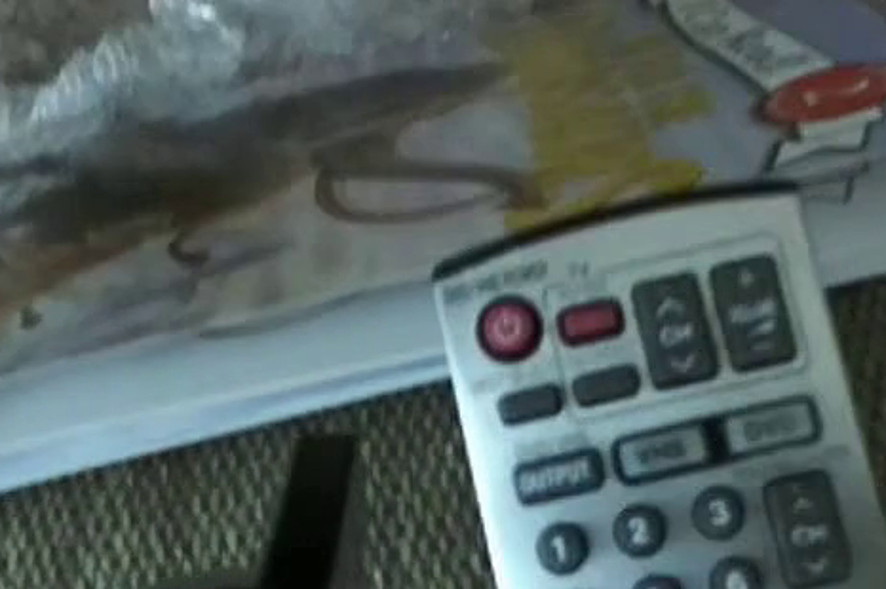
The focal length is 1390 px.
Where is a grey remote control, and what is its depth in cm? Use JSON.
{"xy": [654, 399], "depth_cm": 18.2}
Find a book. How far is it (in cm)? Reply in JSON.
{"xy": [139, 291], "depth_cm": 24.7}
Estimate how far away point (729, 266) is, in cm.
18.2
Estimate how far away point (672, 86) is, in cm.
26.6
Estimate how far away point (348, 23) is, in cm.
34.3
